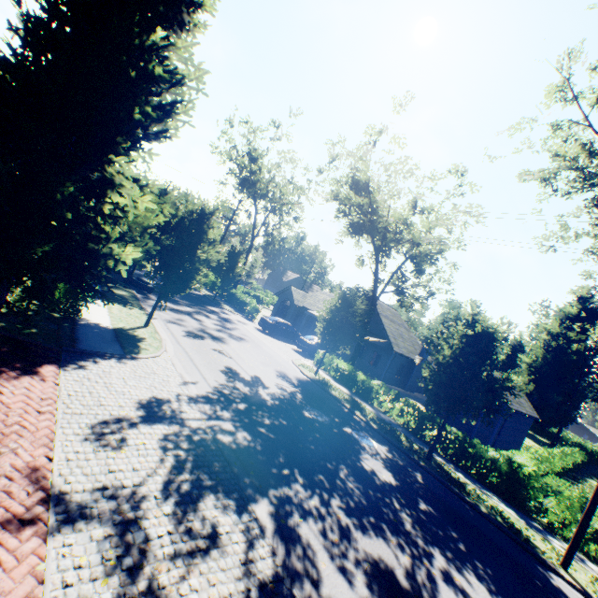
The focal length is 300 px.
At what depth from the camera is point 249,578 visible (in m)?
4.46

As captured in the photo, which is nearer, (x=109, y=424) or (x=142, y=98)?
(x=109, y=424)

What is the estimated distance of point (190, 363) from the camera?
38.8ft

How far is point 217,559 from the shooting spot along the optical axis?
4512 millimetres

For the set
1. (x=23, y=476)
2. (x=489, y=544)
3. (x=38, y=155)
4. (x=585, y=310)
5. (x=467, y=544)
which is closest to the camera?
(x=23, y=476)

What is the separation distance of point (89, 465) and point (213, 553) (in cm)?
259

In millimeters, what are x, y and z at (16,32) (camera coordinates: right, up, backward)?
(-6584, 6214, -6965)

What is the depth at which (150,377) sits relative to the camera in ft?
30.1

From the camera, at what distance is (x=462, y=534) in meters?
8.55

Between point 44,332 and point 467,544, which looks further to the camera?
point 44,332

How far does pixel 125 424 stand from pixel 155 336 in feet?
21.8

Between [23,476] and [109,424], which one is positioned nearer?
[23,476]

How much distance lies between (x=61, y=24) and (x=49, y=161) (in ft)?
9.90

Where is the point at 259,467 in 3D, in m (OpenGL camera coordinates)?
(-0.97, -4.10, -7.27)

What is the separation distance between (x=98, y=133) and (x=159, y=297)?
6863 millimetres

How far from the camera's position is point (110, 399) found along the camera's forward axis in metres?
7.19

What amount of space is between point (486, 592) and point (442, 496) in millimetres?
3981

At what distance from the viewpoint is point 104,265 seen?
27.3 ft

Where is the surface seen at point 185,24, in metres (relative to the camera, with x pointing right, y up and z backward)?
(-3.25, 7.86, -8.57)

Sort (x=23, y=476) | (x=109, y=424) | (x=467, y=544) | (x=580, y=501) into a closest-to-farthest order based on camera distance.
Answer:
(x=23, y=476)
(x=109, y=424)
(x=467, y=544)
(x=580, y=501)

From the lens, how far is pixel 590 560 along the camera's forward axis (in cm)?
1088

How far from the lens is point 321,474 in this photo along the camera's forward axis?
8.29 metres

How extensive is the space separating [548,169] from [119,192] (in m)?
22.5
